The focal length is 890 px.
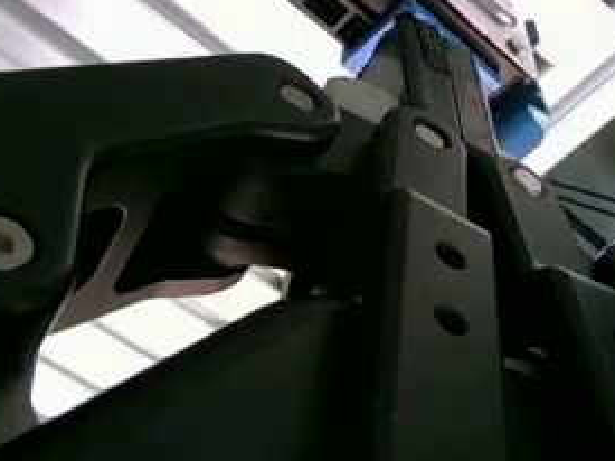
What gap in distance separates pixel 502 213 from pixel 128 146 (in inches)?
2.01

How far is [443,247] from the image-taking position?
98 mm

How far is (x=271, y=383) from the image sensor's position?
0.265 ft

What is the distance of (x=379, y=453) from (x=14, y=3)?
0.315 meters

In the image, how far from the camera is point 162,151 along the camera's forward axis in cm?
9.9

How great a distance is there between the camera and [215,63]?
4.49 inches

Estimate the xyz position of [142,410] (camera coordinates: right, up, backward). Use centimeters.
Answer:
(-1.3, -1.4, -7.3)

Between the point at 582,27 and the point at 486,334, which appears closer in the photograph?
the point at 486,334

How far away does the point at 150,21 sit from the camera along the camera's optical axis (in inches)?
13.52

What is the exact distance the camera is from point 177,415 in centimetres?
7.4

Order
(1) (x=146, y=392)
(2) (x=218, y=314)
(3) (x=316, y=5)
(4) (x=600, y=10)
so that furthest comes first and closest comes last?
(2) (x=218, y=314) → (4) (x=600, y=10) → (3) (x=316, y=5) → (1) (x=146, y=392)

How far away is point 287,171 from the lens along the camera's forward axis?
11.2 centimetres

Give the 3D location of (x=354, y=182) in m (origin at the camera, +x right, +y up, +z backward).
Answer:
(0.006, 0.006, -0.115)

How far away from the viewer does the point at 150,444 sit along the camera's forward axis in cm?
7.1

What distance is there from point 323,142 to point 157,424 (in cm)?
5.1

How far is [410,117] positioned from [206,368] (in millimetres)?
57

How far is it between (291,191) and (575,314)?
0.125ft

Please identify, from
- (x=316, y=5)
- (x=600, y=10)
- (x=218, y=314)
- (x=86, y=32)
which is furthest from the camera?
(x=218, y=314)

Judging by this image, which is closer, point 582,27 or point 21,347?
point 21,347

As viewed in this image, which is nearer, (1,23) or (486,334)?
(486,334)

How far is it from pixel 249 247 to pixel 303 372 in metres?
0.034

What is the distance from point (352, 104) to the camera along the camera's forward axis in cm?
13.3

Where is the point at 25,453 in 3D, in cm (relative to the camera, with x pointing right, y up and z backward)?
(-2.0, -1.6, -6.7)
